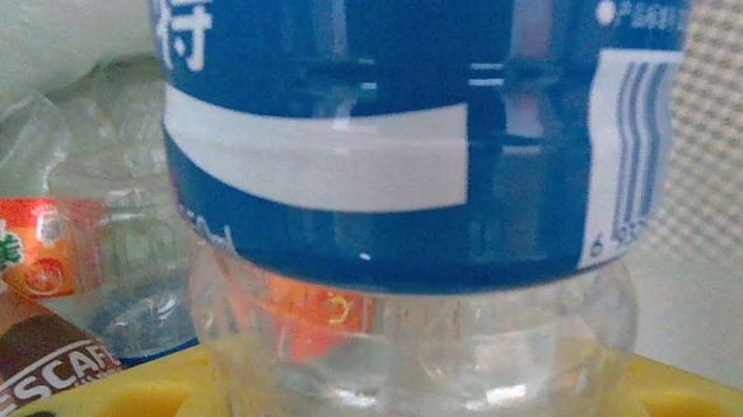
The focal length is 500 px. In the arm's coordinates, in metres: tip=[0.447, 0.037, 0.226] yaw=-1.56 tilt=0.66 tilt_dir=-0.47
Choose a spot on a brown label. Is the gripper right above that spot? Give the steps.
Brown label: at (50, 378)
Where the gripper would land: (411, 360)
Error right in the picture ≈ -0.083 m
Error up in the picture ≈ -0.020 m
Picture right, in the arm's axes = (cos(yaw), sin(yaw)) = (cos(-1.56), sin(-1.56)) = (0.011, -1.000)
Picture up, in the arm's axes = (-sin(yaw), cos(yaw)) = (1.000, 0.011)
Move = error right × picture right + error up × picture up = -0.083 × (0.011, -1.000) + (-0.020) × (1.000, 0.011) = (-0.021, 0.083) m
Goal = tip + move = (0.447, 0.037) + (-0.021, 0.083) = (0.426, 0.120) m
Length of the move = √((-0.021)² + 0.083²) = 0.086 m
Lined up (within 0.02 m)? 0.086 ≥ 0.02, so no
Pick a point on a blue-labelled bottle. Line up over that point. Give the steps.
Blue-labelled bottle: at (420, 106)
Where the gripper would land: (411, 360)
Error right in the picture ≈ -0.015 m
Error up in the picture ≈ 0.037 m
Picture right, in the arm's axes = (cos(yaw), sin(yaw)) = (cos(-1.56), sin(-1.56)) = (0.011, -1.000)
Picture up, in the arm's axes = (-sin(yaw), cos(yaw)) = (1.000, 0.011)
Move = error right × picture right + error up × picture up = -0.015 × (0.011, -1.000) + 0.037 × (1.000, 0.011) = (0.037, 0.015) m
Goal = tip + move = (0.447, 0.037) + (0.037, 0.015) = (0.484, 0.052) m
Length of the move = √(0.037² + 0.015²) = 0.040 m
Lined up before moving (within 0.02 m)? 0.040 ≥ 0.02, so no
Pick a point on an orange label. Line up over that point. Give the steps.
Orange label: at (45, 246)
Where the gripper would land: (411, 360)
Error right in the picture ≈ -0.103 m
Error up in the picture ≈ 0.019 m
Picture right, in the arm's axes = (cos(yaw), sin(yaw)) = (cos(-1.56), sin(-1.56)) = (0.011, -1.000)
Picture up, in the arm's axes = (-sin(yaw), cos(yaw)) = (1.000, 0.011)
Move = error right × picture right + error up × picture up = -0.103 × (0.011, -1.000) + 0.019 × (1.000, 0.011) = (0.018, 0.103) m
Goal = tip + move = (0.447, 0.037) + (0.018, 0.103) = (0.465, 0.140) m
Length of the move = √(0.018² + 0.103²) = 0.105 m
Lined up before moving (within 0.02 m)? 0.105 ≥ 0.02, so no
